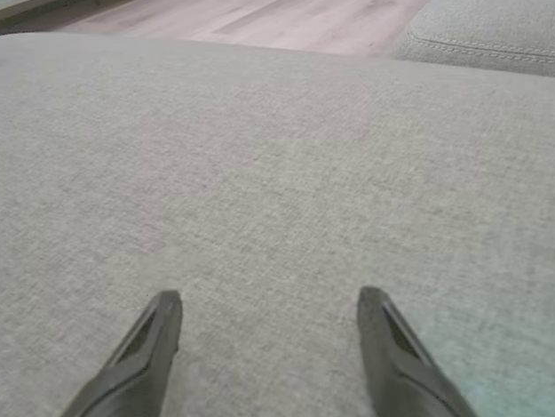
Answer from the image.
Operator: From the camera's point of view, which is nearer: the spot at pixel <58, 397> or the spot at pixel <227, 181>? Return JSON.
Robot: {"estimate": "spot at pixel <58, 397>"}
Operator: From the camera's point of view, which is nearer: the spot at pixel <35, 180> or the spot at pixel <218, 32>? Return JSON.
Robot: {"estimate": "spot at pixel <35, 180>"}
Operator: From the camera's point of view, which is nearer: the spot at pixel <495, 101> or the spot at pixel <27, 117>? Return JSON.
Robot: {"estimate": "spot at pixel <495, 101>"}
